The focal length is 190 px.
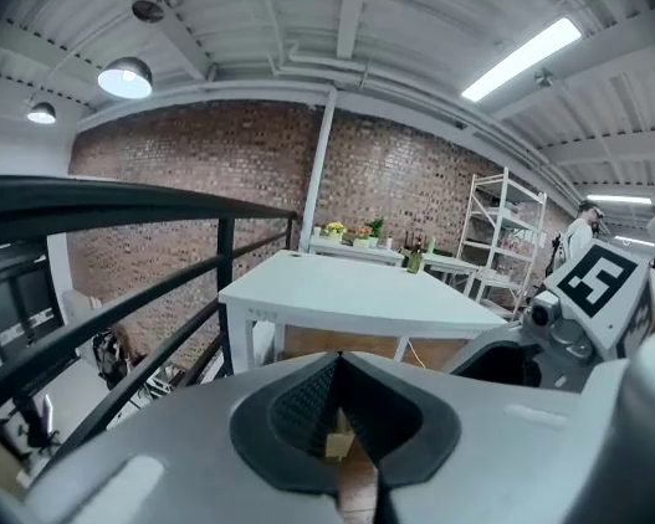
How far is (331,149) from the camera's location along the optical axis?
2.203 m

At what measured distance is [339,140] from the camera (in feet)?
7.159

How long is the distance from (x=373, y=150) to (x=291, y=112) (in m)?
1.206

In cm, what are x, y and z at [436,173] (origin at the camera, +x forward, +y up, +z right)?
(220.7, 123.4, 148.4)

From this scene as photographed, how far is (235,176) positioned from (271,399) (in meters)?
2.740

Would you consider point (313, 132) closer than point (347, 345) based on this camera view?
No

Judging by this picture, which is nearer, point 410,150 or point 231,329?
point 231,329

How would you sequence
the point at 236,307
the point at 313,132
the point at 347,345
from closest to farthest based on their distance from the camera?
the point at 236,307, the point at 347,345, the point at 313,132

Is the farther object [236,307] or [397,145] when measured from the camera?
[397,145]

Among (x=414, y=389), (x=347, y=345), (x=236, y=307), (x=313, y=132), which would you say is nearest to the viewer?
(x=414, y=389)

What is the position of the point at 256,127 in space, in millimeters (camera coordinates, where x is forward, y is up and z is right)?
(2112, 1787, -946)

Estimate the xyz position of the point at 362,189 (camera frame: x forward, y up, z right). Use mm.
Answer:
(2308, 943, 443)

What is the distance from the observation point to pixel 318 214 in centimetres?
238.1

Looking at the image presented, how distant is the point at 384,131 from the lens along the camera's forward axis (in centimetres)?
214.0

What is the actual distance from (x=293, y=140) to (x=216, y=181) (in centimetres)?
114.8

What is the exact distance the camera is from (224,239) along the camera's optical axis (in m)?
0.608

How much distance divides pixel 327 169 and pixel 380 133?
0.877m

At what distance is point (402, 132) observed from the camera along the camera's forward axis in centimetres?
213.4

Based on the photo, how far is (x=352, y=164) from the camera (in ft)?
7.349

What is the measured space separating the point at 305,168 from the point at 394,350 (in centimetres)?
225.8

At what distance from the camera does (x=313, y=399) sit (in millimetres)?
80

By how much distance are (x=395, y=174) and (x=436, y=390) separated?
8.664 feet

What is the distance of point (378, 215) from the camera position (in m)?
2.372
